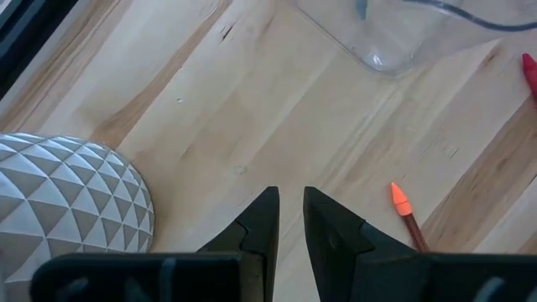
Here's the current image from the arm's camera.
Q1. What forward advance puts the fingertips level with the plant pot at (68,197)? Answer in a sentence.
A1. Measured along the approach axis, the fingertips are short of the plant pot at (68,197) by 1.4 cm.

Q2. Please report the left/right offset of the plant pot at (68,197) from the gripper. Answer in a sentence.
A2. The sideways correction needed to align the end effector with the plant pot at (68,197) is 10.4 cm left.

